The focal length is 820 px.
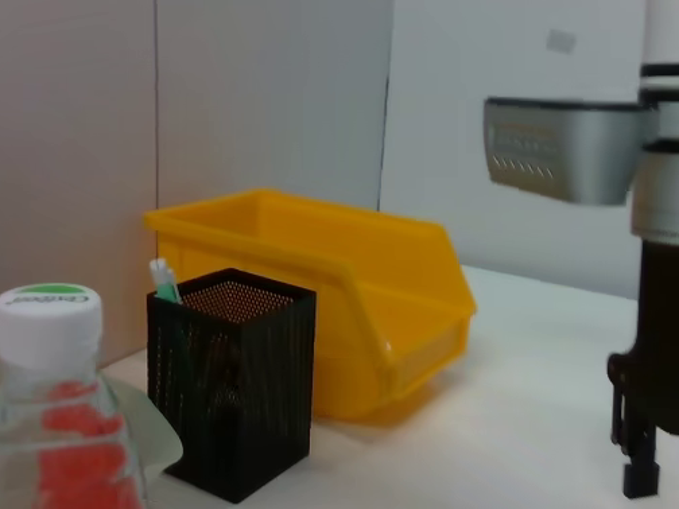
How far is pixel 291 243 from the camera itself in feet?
2.32

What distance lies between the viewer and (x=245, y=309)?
1.735 ft

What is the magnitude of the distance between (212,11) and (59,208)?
8.40 inches

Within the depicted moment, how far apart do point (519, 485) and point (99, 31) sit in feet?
1.34

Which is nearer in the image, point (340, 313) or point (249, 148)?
point (340, 313)

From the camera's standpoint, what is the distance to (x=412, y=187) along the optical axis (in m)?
1.01

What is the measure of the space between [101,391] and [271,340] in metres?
0.19

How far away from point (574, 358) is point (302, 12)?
41.0 centimetres

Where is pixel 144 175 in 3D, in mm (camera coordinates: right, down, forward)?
(-150, -61, 637)

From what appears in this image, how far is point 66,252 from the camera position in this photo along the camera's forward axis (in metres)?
0.58

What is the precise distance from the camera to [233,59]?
27.81 inches

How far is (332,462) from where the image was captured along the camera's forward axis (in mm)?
522

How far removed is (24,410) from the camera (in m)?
0.26

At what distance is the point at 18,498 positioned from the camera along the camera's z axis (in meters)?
0.26

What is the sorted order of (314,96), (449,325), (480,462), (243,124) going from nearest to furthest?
(480,462) → (449,325) → (243,124) → (314,96)

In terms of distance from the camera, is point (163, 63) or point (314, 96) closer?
point (163, 63)

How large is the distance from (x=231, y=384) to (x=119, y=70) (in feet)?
0.87

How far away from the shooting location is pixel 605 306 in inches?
33.74

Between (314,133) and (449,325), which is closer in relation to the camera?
(449,325)

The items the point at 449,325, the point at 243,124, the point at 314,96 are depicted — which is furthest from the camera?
the point at 314,96

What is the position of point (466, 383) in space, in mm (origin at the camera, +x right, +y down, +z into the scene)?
(101, 102, 652)

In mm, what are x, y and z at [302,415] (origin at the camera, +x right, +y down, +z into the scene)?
(-23, 99, 509)

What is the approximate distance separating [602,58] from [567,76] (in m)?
0.04
